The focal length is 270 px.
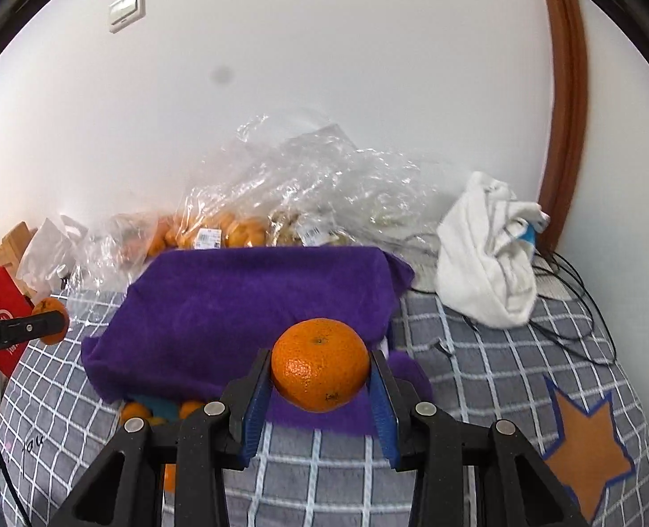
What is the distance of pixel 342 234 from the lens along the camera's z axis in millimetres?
379

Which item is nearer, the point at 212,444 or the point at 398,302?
the point at 212,444

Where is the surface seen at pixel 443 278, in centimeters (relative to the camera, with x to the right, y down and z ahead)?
(13.7, 1.5, 29.6)

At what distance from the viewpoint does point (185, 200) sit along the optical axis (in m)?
0.439

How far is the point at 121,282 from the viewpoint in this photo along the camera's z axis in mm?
355

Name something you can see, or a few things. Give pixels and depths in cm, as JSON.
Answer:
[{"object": "mandarin", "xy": [320, 370], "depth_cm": 9.5}, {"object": "white crumpled cloth", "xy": [488, 260], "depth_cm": 25.4}]

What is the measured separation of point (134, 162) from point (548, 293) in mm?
776

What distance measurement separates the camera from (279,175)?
430 millimetres

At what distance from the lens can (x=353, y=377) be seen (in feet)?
0.319

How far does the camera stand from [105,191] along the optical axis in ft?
1.557

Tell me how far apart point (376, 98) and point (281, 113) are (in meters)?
0.154

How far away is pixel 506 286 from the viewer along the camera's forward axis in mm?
242

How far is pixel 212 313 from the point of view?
12.32 inches

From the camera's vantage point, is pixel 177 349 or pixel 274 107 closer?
pixel 177 349

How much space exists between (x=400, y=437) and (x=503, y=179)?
0.531 meters

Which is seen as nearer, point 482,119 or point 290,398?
point 290,398

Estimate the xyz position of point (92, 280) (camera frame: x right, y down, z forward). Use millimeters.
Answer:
(-400, 18, 349)

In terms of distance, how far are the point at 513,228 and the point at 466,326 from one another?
13.2 centimetres
